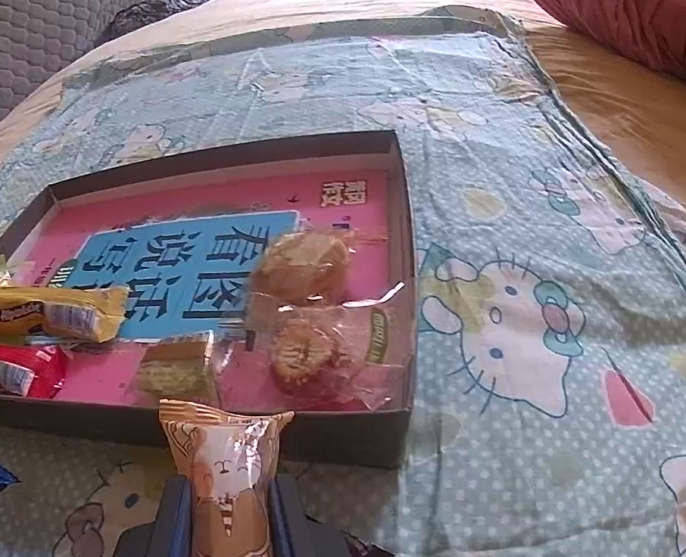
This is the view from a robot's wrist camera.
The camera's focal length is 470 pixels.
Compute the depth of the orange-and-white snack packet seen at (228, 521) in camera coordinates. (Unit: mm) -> 101 millimetres
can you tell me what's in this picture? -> a gripper is holding a small wrapped snack near a shallow dark-edged box with more wrapped snacks in it, all on a bed with a cartoon cat print cover.
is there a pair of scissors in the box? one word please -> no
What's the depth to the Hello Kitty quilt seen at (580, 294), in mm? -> 242 millimetres
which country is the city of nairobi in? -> nairobi is in kenya.
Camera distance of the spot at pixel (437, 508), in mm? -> 155 millimetres
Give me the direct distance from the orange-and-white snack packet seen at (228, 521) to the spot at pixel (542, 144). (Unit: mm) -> 376 millimetres
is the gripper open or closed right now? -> it's closed around a small orange packet.
